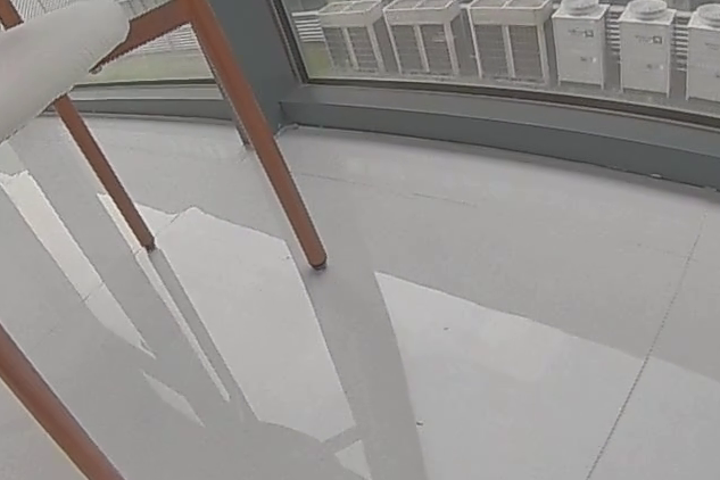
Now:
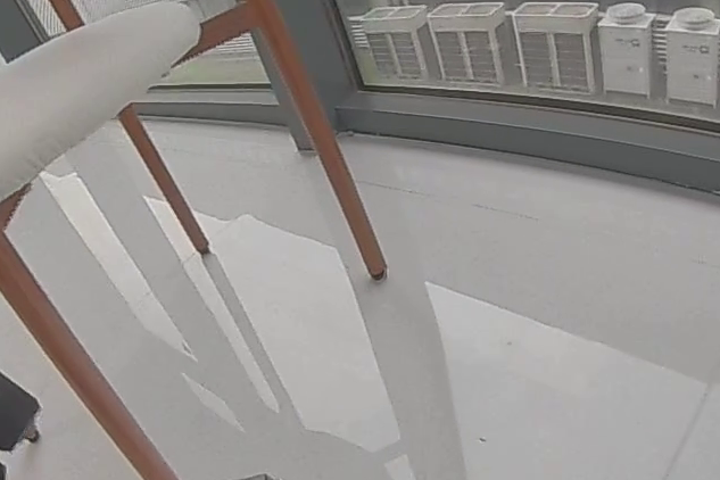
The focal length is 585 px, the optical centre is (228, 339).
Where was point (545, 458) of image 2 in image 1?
[492, 443]
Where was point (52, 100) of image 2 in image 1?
out of view
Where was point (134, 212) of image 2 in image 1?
[86, 209]
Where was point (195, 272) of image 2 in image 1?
[145, 267]
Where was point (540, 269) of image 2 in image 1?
[487, 255]
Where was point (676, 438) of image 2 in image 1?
[623, 419]
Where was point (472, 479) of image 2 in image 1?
[420, 466]
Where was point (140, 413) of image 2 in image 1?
[91, 411]
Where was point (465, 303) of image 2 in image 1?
[415, 291]
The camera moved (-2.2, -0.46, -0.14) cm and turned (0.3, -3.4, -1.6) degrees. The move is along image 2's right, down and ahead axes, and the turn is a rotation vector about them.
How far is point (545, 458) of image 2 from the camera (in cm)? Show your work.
Match in image 1: (492, 443)
Lens distortion: too large to triangulate
Estimated depth: about 52.0 cm
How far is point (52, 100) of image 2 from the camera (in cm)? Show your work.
Match in image 1: out of view, so can't triangulate
Estimated depth: about 38.7 cm
